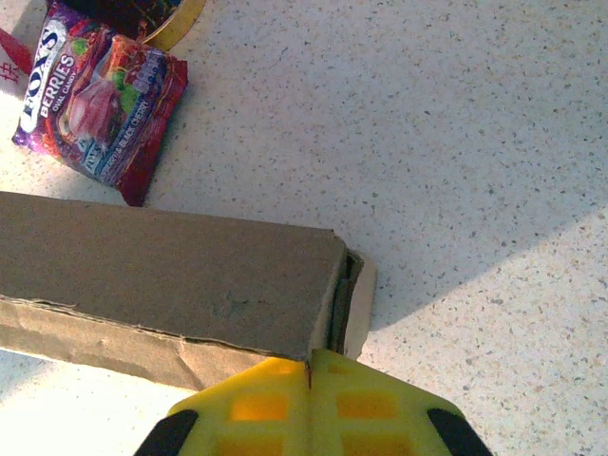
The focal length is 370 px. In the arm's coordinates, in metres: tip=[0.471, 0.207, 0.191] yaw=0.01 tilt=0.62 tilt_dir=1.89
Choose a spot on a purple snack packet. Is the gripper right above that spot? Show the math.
Purple snack packet: at (95, 95)
Spot straight below the gripper: (361, 310)
Gap right in the image ≈ -0.195 m
Gap up in the image ≈ 0.163 m
Image right, in the arm's axes = (cos(yaw), sin(yaw)) = (cos(0.01), sin(0.01)) = (1.000, 0.010)
Image up, in the arm's axes = (-sin(yaw), cos(yaw)) = (-0.010, 1.000)
Move = gap right × image right + gap up × image up = -0.195 × (1.000, 0.010) + 0.163 × (-0.010, 1.000) = (-0.197, 0.161) m
Target = tip + move = (0.471, 0.207) + (-0.197, 0.161) = (0.274, 0.368) m
Length of the move = √((-0.197)² + 0.161²) = 0.254 m
Lined up (within 0.02 m)? 0.254 ≥ 0.02, so no
